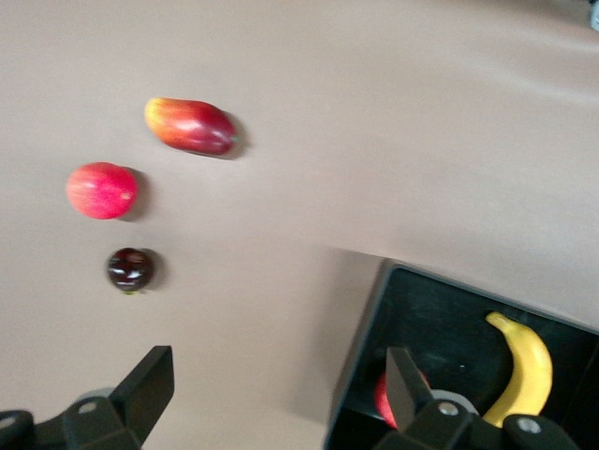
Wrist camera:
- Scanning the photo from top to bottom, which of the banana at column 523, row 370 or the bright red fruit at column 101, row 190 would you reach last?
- the banana
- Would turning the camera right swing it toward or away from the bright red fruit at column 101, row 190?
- away from
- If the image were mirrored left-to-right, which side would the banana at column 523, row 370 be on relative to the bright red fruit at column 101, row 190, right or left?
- left
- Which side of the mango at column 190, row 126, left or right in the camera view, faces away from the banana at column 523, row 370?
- left
